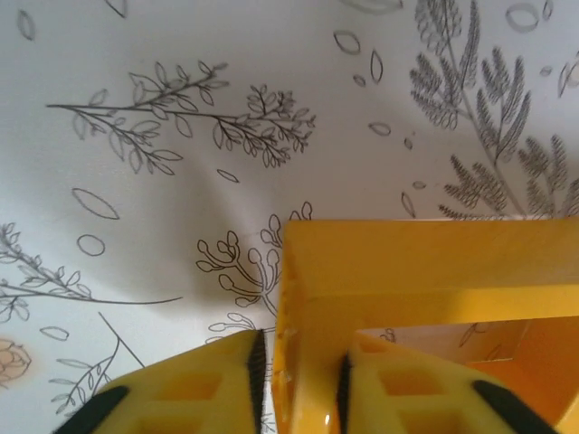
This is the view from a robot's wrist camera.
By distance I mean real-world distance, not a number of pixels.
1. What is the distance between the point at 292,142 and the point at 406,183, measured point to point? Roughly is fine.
3 cm
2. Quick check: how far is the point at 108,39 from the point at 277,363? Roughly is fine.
9 cm
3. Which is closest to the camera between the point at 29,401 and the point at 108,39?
the point at 108,39
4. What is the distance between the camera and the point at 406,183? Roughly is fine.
9 cm
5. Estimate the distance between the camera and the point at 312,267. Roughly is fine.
8 cm
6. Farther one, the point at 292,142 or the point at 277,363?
the point at 277,363
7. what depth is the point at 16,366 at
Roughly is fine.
10 cm
